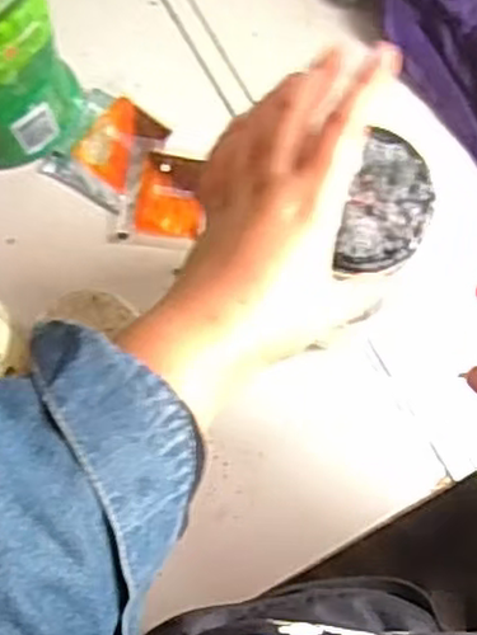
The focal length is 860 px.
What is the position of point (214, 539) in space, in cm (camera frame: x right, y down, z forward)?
(-1.7, 15.5, 58.4)

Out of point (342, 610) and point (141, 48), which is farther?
point (141, 48)

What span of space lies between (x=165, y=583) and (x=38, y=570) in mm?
292

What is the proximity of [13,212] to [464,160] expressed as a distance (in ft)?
1.092

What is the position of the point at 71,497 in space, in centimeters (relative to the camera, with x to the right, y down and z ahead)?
(-6.2, 6.7, 31.3)

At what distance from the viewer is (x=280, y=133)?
1.342 feet

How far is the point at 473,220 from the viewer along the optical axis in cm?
65.0

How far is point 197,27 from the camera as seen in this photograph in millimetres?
693

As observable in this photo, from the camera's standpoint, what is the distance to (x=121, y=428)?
1.075 ft

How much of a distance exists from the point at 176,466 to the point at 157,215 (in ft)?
1.099

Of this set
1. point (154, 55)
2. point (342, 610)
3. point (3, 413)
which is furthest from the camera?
point (154, 55)

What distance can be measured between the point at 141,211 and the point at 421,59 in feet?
0.770

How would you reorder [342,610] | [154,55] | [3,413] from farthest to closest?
[154,55] → [342,610] → [3,413]

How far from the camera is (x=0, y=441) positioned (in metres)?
0.320

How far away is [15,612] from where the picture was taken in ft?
0.954

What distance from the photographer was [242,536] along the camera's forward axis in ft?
1.928

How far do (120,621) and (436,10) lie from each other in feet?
1.666

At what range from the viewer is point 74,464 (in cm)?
31.8

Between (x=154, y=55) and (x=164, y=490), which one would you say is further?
(x=154, y=55)

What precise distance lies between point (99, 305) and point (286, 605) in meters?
0.226

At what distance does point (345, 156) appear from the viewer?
399mm

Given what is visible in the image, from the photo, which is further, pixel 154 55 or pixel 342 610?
pixel 154 55

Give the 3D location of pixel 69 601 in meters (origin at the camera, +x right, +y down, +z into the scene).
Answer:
(-0.064, 0.106, 0.311)
